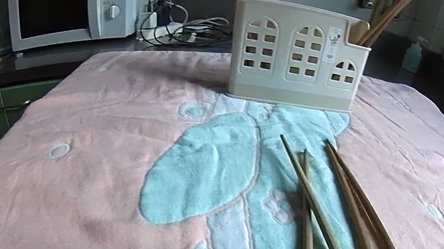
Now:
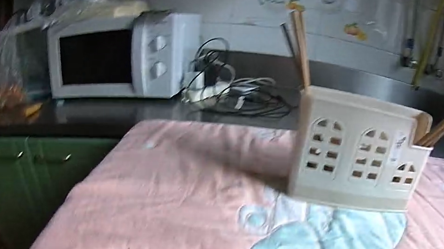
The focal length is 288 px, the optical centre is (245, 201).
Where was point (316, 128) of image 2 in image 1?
[250, 27]
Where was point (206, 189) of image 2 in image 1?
[150, 92]
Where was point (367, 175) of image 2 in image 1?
[304, 72]
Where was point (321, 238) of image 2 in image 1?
[259, 123]
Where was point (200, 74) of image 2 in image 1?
[153, 13]
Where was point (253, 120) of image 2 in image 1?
[202, 49]
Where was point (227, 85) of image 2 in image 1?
[180, 25]
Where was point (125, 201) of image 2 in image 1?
[74, 108]
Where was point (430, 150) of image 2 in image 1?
[368, 50]
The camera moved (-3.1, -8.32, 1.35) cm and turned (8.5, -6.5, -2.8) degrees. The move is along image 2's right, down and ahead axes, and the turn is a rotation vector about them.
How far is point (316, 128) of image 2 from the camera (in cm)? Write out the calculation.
Match in image 1: (250, 27)
Lens distortion: too large to triangulate
Depth ≈ 32.7 cm
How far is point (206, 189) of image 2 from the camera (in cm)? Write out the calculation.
Match in image 1: (150, 92)
Lens distortion: too large to triangulate
Depth ≈ 38.1 cm
